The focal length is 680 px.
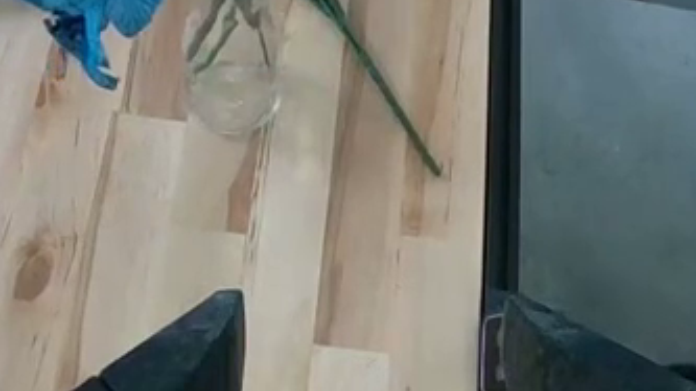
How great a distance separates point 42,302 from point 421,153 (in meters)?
0.230

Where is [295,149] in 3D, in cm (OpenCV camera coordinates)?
(-3.1, -2.7, 40.2)

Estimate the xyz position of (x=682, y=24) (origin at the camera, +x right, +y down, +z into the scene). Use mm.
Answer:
(759, -390, 1571)

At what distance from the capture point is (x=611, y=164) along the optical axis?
1.420m

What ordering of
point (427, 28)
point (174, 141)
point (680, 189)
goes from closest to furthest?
1. point (174, 141)
2. point (427, 28)
3. point (680, 189)

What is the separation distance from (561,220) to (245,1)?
1170 millimetres

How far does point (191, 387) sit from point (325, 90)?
0.353 metres

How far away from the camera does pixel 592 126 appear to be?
56.73 inches

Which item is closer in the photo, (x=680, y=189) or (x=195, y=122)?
(x=195, y=122)

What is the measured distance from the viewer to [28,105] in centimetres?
38.4

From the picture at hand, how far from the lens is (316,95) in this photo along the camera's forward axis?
41.6 cm

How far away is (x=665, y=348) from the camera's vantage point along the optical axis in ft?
4.291

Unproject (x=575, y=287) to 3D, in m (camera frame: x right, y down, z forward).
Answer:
(0.440, 0.179, 1.323)

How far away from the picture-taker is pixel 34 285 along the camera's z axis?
354 mm

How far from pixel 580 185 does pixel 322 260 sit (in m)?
1.121

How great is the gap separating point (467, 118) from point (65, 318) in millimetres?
262

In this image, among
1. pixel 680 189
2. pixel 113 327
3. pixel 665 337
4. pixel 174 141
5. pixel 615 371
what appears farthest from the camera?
pixel 680 189

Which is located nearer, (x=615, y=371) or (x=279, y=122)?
(x=615, y=371)

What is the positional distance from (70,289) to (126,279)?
0.030 m

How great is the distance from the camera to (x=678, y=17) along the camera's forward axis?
5.160 ft

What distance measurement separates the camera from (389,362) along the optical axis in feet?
1.220

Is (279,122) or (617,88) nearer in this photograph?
(279,122)

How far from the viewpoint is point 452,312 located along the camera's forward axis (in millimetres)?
386
